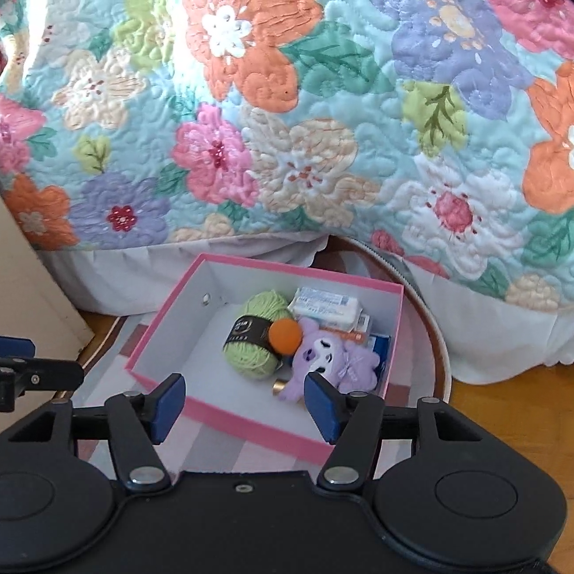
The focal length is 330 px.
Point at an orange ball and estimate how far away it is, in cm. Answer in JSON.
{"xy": [285, 331], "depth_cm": 38.1}
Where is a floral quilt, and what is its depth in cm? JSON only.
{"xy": [435, 132], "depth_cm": 20.4}
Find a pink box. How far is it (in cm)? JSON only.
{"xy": [185, 339], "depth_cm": 47.1}
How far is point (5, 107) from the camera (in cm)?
34.6
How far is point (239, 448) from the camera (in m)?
0.383
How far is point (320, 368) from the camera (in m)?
0.354
